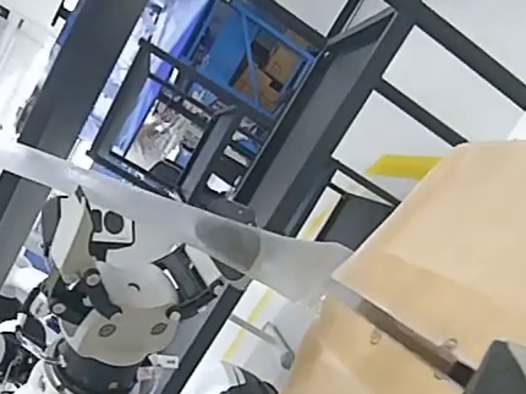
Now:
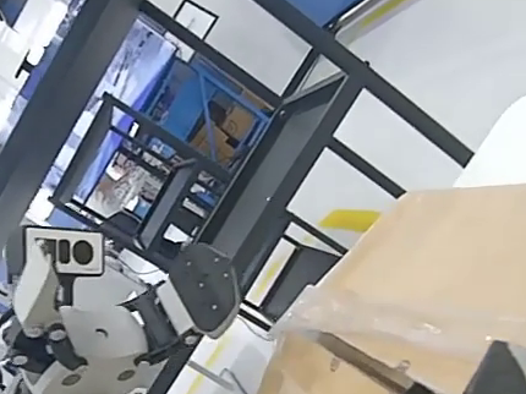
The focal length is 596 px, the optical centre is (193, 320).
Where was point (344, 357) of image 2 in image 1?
[385, 330]
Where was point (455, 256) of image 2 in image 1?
[507, 220]
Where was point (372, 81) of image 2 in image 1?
[424, 17]
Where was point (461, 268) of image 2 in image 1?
[514, 234]
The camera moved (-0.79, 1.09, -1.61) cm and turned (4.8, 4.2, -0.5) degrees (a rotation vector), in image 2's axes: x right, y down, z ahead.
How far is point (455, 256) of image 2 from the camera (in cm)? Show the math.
Same point in image 1: (507, 220)
Lens distortion: too large to triangulate
Depth by eye: about 31.2 cm
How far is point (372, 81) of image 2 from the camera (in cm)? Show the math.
Same point in image 1: (424, 17)
Lens distortion: too large to triangulate
Depth by eye: about 78.8 cm
